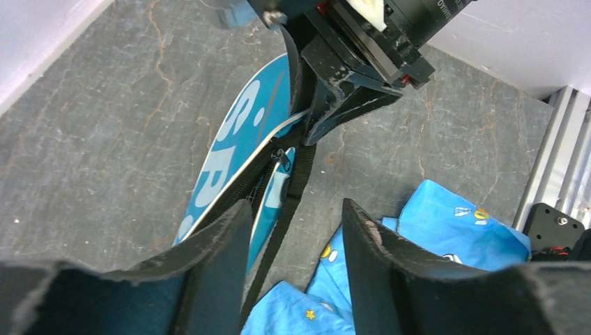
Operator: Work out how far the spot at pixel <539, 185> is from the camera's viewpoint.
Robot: ~17.1 in
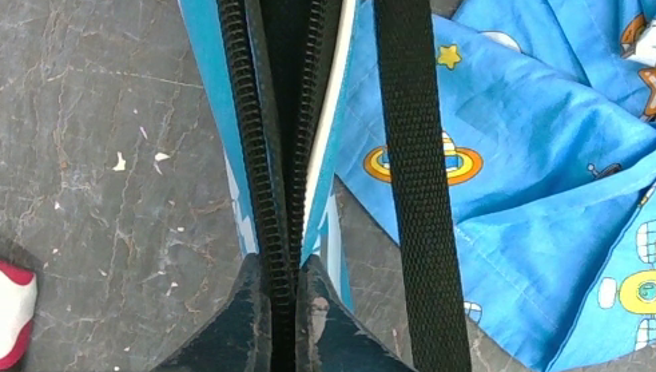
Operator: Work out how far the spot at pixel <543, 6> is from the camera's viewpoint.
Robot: ~11.7 in
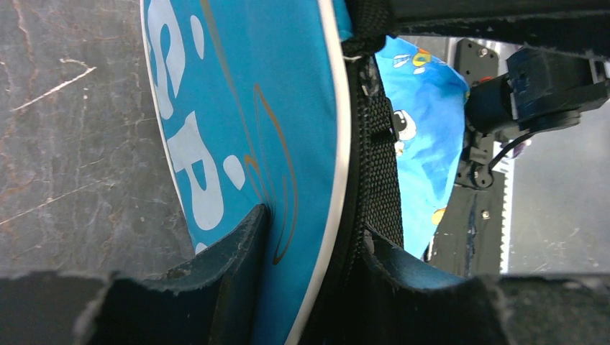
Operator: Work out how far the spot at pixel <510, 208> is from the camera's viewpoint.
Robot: ~16.4 in
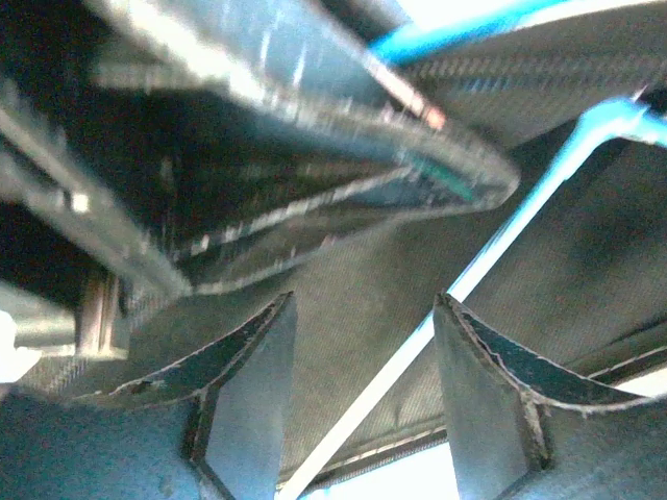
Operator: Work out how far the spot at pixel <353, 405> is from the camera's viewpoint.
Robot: ~8.0 in
